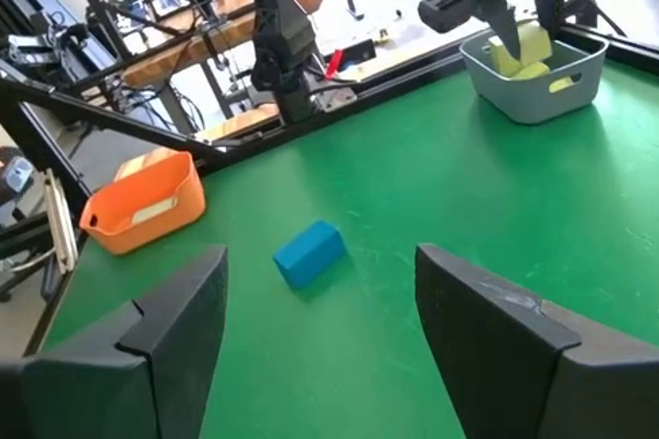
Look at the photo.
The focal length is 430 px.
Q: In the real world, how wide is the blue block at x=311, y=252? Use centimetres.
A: 3.8 centimetres
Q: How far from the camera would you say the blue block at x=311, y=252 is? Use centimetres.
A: 38.9 centimetres, roughly.
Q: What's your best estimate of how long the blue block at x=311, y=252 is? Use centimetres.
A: close to 6.3 centimetres
